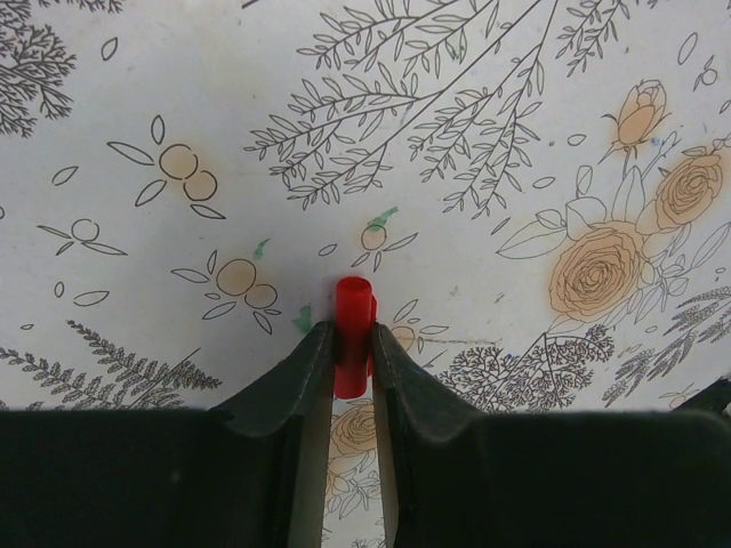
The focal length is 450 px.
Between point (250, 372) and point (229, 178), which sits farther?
point (250, 372)

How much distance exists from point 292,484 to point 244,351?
0.091 m

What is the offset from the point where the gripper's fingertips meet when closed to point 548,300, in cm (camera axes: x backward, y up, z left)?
(-1.7, 1.0, -7.3)

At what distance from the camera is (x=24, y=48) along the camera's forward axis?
9.8 cm

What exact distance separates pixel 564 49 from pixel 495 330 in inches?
3.71

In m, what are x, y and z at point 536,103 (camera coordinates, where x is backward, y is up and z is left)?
(-0.129, 0.051, -0.052)

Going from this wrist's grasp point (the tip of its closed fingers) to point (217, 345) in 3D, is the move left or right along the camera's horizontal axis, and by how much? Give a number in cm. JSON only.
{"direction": "left", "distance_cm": 4.3}

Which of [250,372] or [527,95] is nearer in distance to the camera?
[527,95]

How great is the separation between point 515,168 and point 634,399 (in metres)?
0.139

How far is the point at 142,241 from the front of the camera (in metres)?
0.123

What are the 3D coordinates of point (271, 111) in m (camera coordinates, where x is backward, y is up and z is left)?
(-0.115, 0.043, 0.022)

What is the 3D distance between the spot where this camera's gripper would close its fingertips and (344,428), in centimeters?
4.8

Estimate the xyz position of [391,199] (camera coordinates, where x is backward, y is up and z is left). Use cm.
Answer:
(-13.3, 2.3, -1.0)

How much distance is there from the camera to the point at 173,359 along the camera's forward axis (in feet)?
0.469

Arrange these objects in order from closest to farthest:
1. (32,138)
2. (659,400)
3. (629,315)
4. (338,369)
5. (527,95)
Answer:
1. (32,138)
2. (527,95)
3. (338,369)
4. (629,315)
5. (659,400)

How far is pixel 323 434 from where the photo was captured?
0.355ft

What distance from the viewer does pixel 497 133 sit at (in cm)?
13.1

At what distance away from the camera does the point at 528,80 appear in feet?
0.411

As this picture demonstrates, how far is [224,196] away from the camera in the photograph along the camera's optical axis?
122 millimetres

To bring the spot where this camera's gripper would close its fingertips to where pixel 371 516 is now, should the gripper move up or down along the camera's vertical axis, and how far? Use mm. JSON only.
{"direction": "down", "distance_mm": 92}

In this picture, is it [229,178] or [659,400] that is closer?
[229,178]

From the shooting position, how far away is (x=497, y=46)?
0.119m

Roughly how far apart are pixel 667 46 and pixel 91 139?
16.1 cm

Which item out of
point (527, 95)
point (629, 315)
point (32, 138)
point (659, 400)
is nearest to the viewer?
point (32, 138)

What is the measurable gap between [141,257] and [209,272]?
0.019 metres

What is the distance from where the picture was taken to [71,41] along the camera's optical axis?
0.099 m
